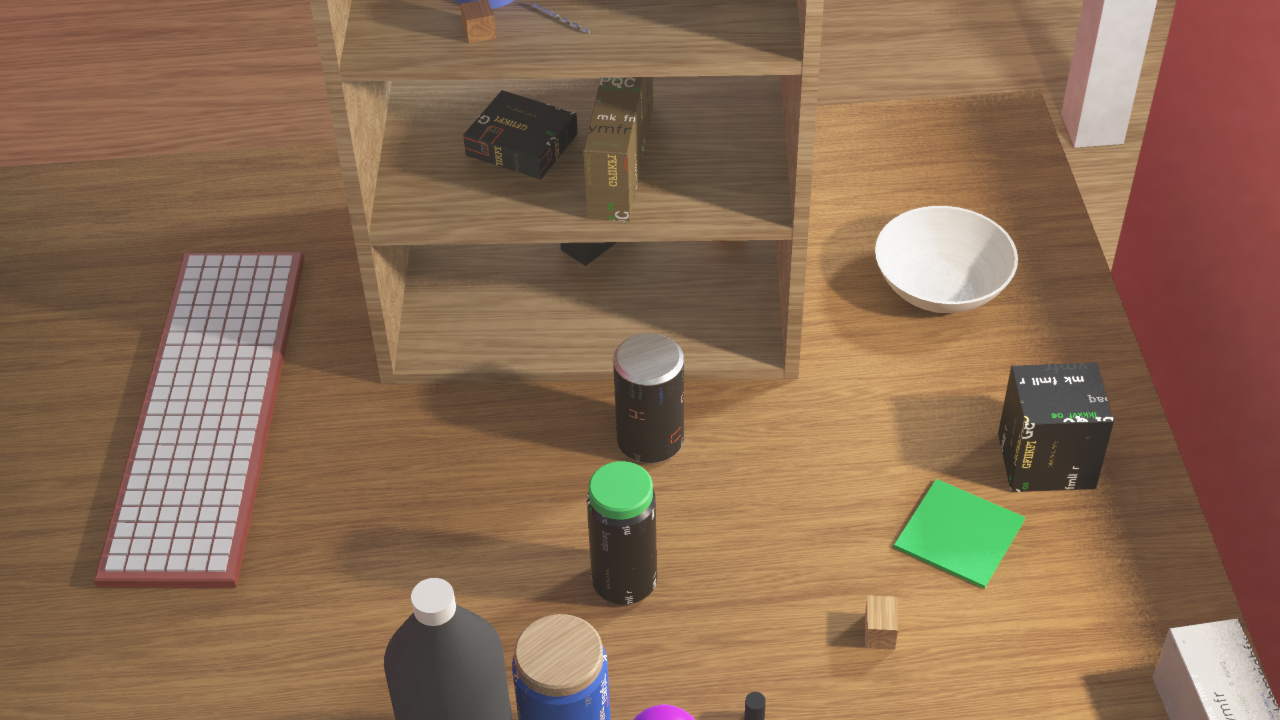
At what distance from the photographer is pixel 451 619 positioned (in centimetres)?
127.4

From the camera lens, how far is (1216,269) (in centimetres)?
200.5

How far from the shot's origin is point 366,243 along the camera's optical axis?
5.515 feet

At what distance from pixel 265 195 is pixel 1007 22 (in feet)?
6.792

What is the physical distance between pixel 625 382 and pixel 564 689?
0.358m

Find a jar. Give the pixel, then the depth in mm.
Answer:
(561, 671), 1409 mm

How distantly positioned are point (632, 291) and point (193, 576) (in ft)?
1.771

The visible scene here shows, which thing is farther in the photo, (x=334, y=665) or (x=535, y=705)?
(x=334, y=665)

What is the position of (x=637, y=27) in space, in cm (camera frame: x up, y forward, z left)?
(28.9, 156.2, 0.2)

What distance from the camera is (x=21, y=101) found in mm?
3546

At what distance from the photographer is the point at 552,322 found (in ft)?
6.103

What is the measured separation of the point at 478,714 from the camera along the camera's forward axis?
51.84 inches

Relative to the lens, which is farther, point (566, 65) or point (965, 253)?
point (965, 253)

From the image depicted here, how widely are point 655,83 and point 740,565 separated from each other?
49.9 centimetres

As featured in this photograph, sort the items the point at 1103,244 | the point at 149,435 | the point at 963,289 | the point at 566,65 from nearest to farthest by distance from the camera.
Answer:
1. the point at 566,65
2. the point at 149,435
3. the point at 963,289
4. the point at 1103,244

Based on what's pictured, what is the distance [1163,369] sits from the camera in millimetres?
2206

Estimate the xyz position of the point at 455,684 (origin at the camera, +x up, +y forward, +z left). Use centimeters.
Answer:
(-23.3, 129.1, 13.2)

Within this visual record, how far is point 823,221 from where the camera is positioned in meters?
1.977
